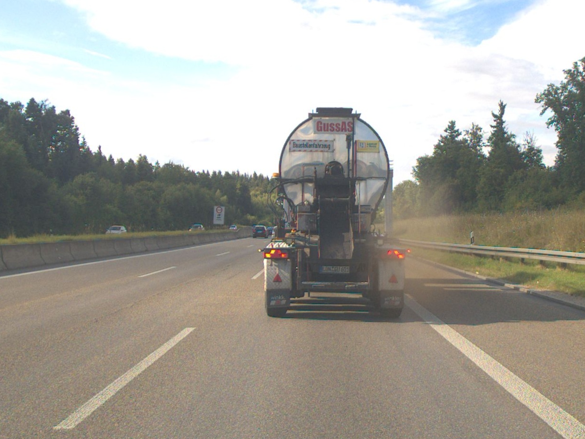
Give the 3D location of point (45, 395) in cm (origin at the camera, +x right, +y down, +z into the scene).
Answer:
(-222, 151, 703)

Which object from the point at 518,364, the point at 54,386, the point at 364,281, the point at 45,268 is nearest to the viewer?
the point at 54,386

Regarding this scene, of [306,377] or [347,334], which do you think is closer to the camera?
[306,377]

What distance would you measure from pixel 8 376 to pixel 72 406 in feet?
5.46

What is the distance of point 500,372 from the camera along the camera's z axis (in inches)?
323

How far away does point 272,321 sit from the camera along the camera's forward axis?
507 inches

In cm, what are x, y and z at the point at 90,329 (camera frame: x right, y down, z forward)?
(-301, 156, 1162)

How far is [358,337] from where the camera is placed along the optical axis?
10894 mm

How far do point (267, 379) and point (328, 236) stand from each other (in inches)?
220

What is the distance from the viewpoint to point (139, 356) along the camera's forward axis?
30.2 ft

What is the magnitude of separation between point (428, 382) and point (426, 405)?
1.09m

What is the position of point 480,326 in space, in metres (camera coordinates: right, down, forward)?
(2.94, 1.60, 11.92)

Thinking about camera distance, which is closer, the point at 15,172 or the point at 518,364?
the point at 518,364

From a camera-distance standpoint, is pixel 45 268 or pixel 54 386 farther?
pixel 45 268

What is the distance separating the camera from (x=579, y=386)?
7.50m

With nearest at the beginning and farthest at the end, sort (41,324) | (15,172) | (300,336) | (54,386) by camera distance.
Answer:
(54,386) → (300,336) → (41,324) → (15,172)

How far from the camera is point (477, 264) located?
28.6 metres

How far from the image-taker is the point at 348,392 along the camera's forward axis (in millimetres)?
7139

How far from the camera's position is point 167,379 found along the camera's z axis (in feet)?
25.8

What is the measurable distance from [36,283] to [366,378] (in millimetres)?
14486

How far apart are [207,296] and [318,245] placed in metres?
5.08

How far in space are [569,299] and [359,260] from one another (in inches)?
246

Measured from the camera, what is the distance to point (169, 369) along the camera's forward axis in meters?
8.31
